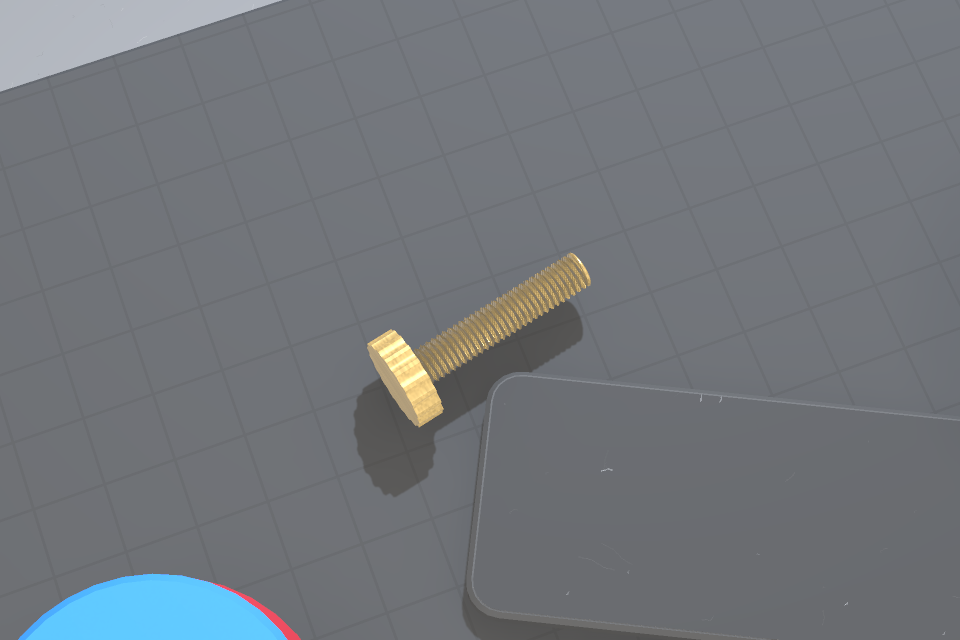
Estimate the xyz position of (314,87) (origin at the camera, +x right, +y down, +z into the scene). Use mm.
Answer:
(-52, -74, 644)

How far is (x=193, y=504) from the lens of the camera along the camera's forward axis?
1.959 ft

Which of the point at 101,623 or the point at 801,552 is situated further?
the point at 801,552

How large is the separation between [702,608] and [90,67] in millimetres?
257

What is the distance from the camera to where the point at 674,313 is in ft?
2.028

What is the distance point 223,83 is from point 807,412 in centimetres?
21.0

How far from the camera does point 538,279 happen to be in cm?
60.3

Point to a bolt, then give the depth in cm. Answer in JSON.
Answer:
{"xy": [469, 338], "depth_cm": 59.5}

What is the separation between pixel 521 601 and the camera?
1.900 ft

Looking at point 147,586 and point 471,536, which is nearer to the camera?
point 147,586

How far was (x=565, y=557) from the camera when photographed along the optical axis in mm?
584

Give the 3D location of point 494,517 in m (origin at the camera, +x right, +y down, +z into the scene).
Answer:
(0.004, 0.057, 0.588)

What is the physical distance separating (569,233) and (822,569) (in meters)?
0.129

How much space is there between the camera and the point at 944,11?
0.654m

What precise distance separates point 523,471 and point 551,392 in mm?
26

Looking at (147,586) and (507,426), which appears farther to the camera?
(507,426)

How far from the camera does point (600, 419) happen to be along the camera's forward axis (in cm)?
59.8

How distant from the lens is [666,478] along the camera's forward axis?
0.592 m
